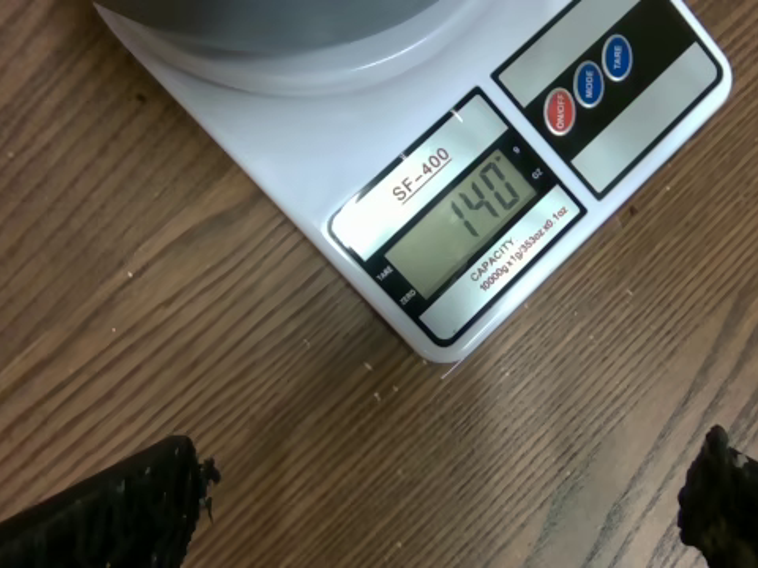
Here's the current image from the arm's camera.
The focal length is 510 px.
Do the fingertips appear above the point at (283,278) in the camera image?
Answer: no
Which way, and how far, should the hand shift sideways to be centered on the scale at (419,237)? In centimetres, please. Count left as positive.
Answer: 1
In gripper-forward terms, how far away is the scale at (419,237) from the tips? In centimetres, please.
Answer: 8
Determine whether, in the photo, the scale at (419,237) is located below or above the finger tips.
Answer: above
